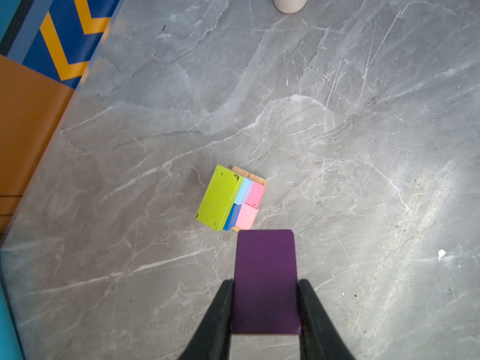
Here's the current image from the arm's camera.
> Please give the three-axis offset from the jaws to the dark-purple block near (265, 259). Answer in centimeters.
0.1 right, 1.2 up, 0.8 forward
